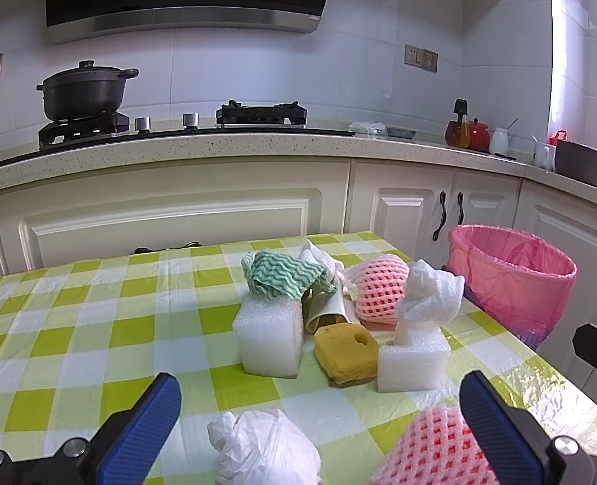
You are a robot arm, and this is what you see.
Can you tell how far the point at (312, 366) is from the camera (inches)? About 12.6 inches.
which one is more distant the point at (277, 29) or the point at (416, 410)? The point at (277, 29).
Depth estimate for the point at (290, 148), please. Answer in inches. About 23.5 inches.
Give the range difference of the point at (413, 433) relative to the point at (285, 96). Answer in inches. About -37.7 inches.
